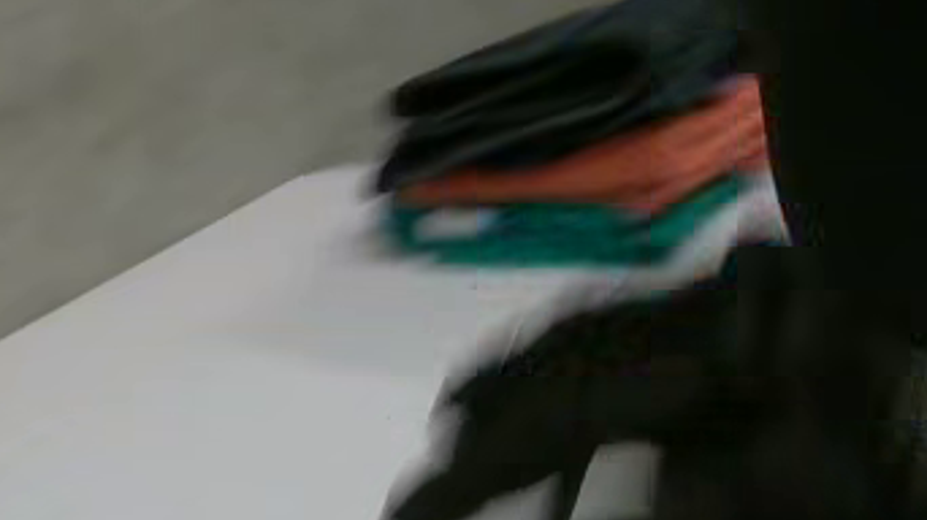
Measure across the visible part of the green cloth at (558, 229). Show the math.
Physical size ≈ 20.6 cm
Endpoints: (397, 241), (705, 219)
Size in the image = √((705 − 397)² + (241 − 219)²) = 309 px
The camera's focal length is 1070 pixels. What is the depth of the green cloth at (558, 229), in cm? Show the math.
Depth = focal length × physical size / size in the image = 1070 × 20.6 / 309 = 71.3 cm
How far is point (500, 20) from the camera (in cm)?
133.8
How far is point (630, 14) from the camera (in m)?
0.652
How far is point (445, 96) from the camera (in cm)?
67.7
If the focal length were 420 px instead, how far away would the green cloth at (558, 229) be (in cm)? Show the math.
Depth = focal length × physical size / size in the image = 420 × 20.6 / 309 = 28.0 cm
